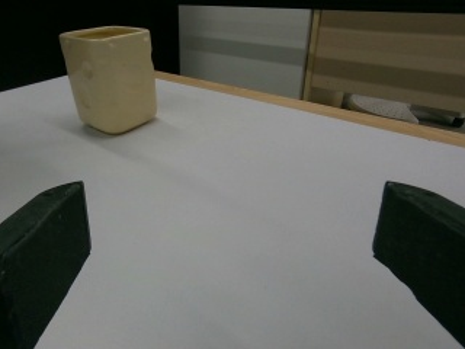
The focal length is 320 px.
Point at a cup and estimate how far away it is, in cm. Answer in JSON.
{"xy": [106, 51], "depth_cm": 32.7}
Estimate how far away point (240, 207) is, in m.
0.259
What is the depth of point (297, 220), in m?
0.243
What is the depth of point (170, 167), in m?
0.314
